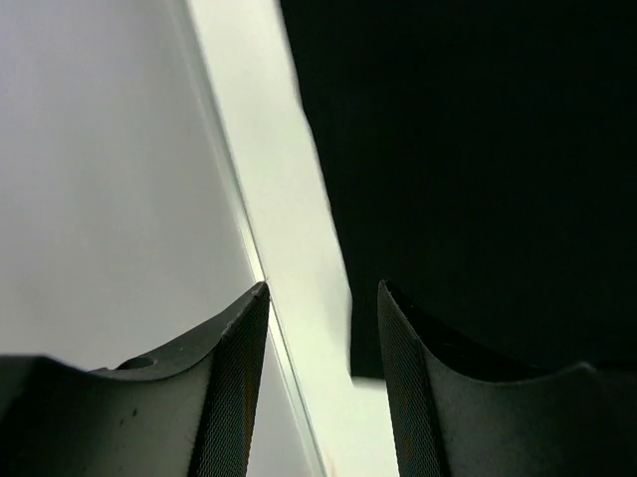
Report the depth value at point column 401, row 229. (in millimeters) Roughly 197 mm.
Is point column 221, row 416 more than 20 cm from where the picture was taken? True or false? False.
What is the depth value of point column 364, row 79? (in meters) Roughly 0.186 m.
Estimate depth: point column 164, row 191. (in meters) Roughly 0.251 m.
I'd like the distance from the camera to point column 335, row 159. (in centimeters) Roughly 20.5 cm.
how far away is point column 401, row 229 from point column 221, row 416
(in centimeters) Roughly 13.6 cm.
